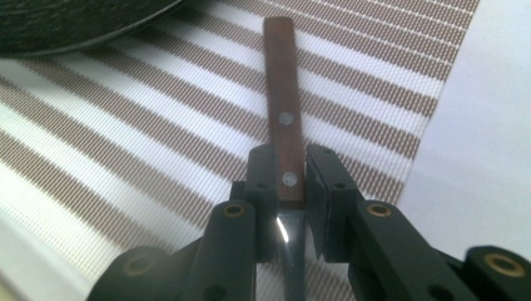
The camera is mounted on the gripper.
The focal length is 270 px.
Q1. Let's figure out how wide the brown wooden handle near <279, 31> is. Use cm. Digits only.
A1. 1.2

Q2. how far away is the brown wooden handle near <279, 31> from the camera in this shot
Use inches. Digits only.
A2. 4.9

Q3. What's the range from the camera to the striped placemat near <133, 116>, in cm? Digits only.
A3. 13.4

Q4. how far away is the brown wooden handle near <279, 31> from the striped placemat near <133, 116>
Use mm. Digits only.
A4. 81

